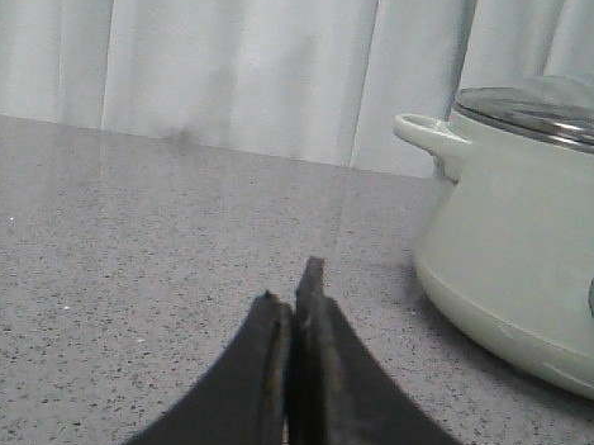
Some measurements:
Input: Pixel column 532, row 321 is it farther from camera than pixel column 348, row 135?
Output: no
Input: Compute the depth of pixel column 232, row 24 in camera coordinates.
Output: 74.0 cm
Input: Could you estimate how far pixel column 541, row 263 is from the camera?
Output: 30.8 cm
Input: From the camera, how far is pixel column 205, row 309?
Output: 36.9 cm
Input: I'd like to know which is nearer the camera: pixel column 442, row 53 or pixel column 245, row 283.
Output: pixel column 245, row 283
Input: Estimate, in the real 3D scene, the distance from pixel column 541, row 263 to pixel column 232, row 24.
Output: 54.0 cm
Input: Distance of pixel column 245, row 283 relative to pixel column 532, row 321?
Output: 18.2 cm
